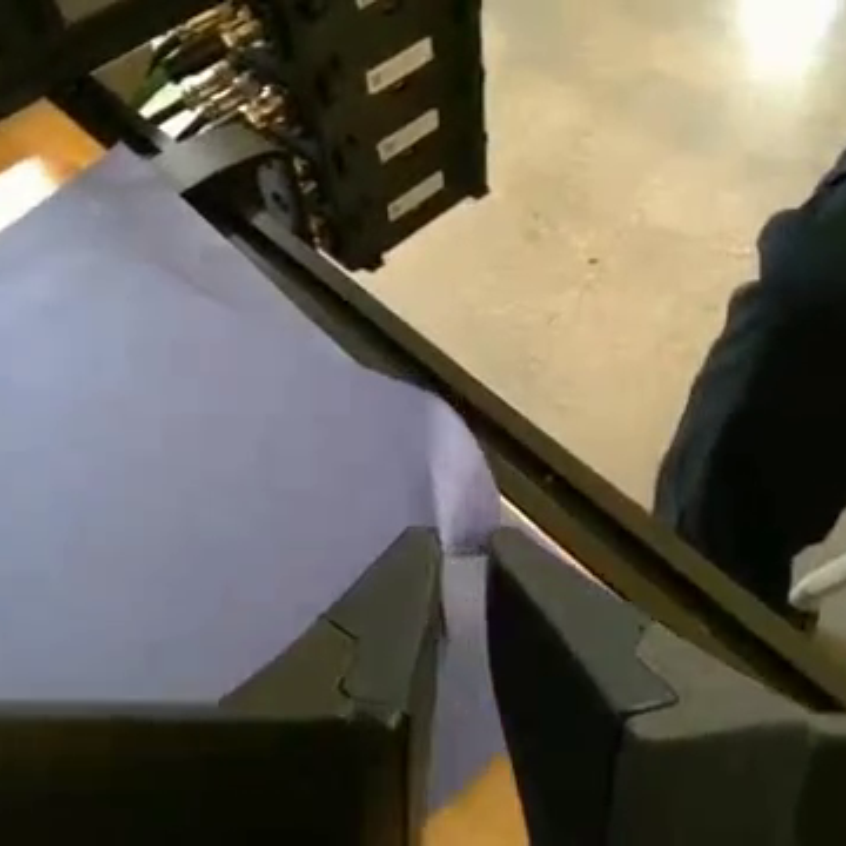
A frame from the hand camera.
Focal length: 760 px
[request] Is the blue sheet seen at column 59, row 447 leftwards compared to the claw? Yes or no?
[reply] Yes
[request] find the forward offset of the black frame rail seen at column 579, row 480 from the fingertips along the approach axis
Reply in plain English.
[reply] About 6.1 cm.
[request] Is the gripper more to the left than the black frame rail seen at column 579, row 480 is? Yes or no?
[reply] Yes
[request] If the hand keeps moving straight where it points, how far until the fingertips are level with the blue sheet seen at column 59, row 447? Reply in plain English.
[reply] About 8.8 cm along the axis.
